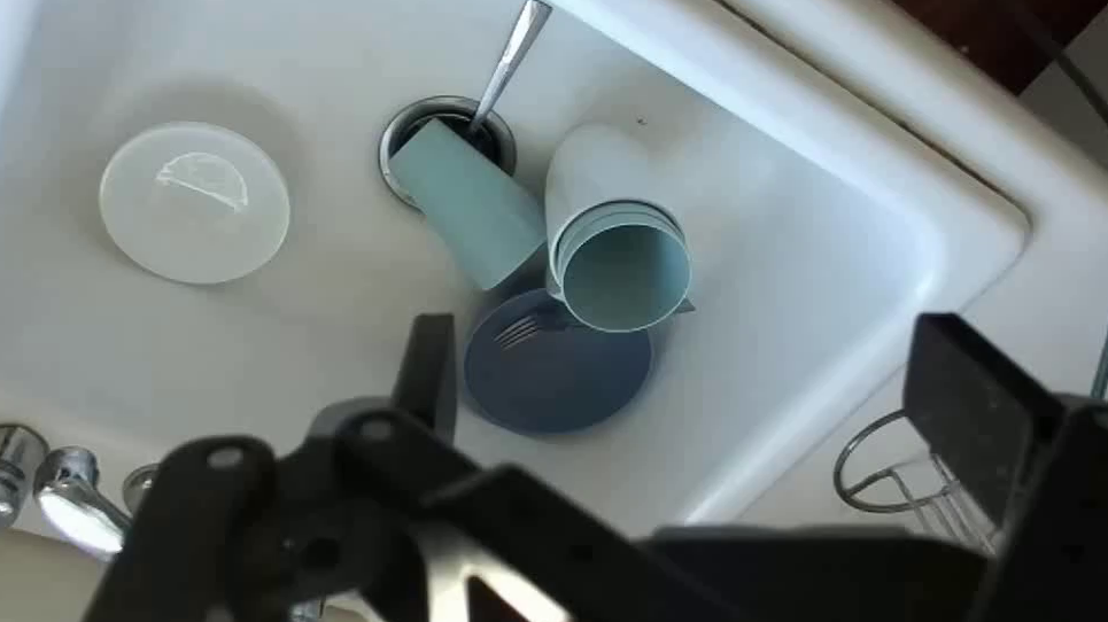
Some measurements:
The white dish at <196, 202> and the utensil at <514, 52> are 11.0 in apart.
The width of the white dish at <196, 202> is 5.5 in.
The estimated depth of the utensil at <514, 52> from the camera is 25.5 in.
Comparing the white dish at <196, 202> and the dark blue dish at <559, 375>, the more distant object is the dark blue dish.
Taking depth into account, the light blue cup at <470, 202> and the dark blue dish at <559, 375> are 9.1 in apart.
